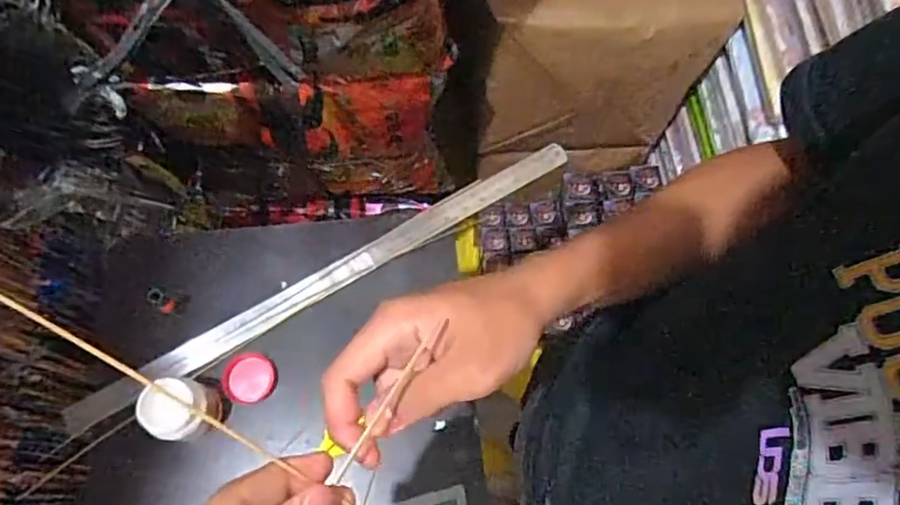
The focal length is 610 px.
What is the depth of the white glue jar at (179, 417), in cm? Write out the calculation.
Edges: (134, 410), (224, 410)
True size: about 8.8 cm
Apparent size = 224 - 134 = 90 px
Distance from the camera = focal length * true size / apparent size = 610 * 8.8 / 90 = 59.6 cm
